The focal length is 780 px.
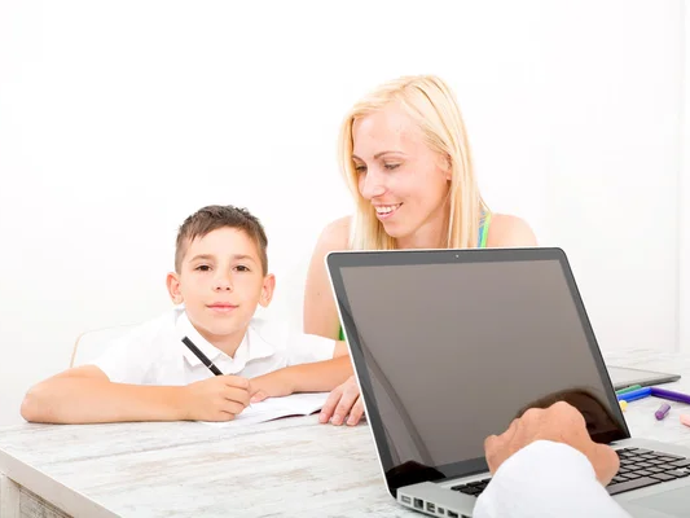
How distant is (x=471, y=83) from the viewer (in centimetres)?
284

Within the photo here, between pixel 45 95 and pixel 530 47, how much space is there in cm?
192

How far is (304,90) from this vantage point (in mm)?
2383

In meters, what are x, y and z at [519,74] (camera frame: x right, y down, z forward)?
(0.67, -0.71, 3.05)

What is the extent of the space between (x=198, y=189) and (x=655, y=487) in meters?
1.67

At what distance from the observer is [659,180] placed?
9.76 ft

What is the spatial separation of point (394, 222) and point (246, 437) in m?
0.95

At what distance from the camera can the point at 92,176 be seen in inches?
77.9

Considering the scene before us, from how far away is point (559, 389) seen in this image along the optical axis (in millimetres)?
805

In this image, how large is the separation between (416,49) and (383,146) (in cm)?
103

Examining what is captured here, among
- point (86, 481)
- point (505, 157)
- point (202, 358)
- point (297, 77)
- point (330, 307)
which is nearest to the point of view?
point (86, 481)

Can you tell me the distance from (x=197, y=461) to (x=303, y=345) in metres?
0.67

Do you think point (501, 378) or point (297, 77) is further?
point (297, 77)

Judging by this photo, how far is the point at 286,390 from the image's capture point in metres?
1.17

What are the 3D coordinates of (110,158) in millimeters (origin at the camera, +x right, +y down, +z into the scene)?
(-603, -258, 2005)

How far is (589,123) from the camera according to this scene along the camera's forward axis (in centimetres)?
308

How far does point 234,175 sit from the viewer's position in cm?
223

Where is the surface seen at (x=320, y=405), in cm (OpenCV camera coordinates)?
(-3, 20, 106)

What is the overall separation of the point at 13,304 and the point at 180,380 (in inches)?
31.5

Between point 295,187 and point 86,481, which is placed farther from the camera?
point 295,187

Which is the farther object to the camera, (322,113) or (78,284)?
(322,113)

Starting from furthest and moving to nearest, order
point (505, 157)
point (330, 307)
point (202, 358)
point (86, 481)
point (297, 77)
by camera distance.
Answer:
point (505, 157), point (297, 77), point (330, 307), point (202, 358), point (86, 481)

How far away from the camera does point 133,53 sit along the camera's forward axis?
80.4 inches
